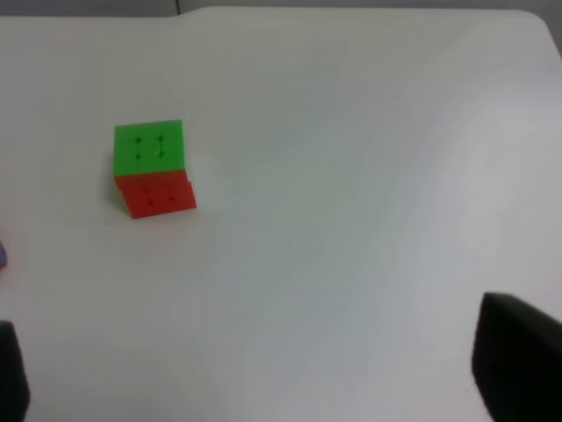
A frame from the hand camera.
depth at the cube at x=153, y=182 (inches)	16.5
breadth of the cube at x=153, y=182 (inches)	2.1
